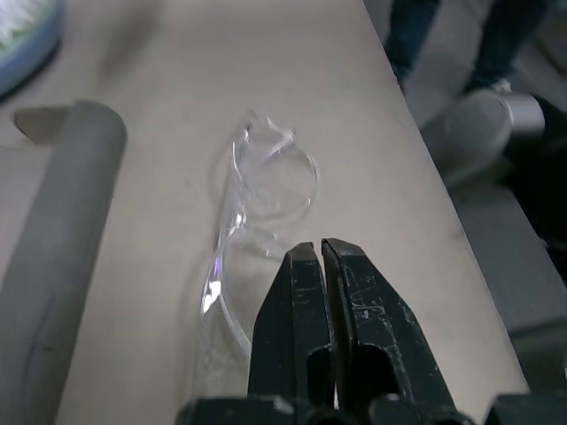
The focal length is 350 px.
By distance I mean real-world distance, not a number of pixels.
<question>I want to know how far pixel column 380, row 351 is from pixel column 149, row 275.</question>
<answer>I get 11.4 centimetres.</answer>
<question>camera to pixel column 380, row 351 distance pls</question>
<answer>Around 6.0 centimetres.</answer>
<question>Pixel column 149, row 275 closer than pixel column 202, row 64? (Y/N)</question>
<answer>Y</answer>
